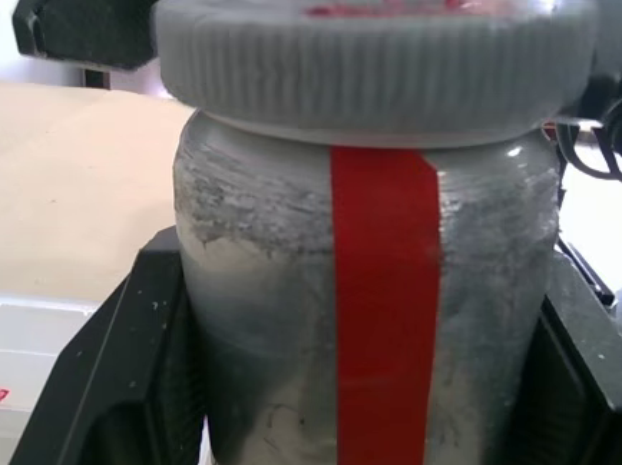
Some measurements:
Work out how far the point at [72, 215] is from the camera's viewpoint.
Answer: 0.383 m
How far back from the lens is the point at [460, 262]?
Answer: 0.057 m
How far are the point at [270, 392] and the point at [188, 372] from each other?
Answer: 0.012 m
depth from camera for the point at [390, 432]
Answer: 0.063 m
